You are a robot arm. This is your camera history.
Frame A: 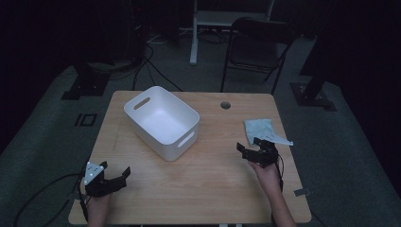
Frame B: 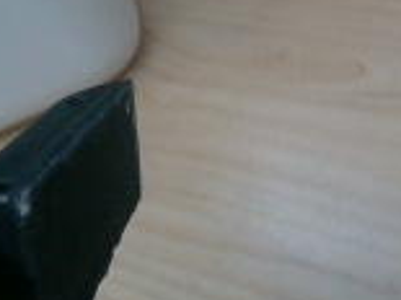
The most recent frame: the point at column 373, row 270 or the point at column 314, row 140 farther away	point at column 314, row 140
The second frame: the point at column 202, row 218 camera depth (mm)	233
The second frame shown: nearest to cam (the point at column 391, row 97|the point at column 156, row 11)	point at column 391, row 97
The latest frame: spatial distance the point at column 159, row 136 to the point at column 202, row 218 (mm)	54
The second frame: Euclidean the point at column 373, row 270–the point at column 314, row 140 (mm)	63
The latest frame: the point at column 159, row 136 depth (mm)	270
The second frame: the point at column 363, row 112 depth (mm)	235
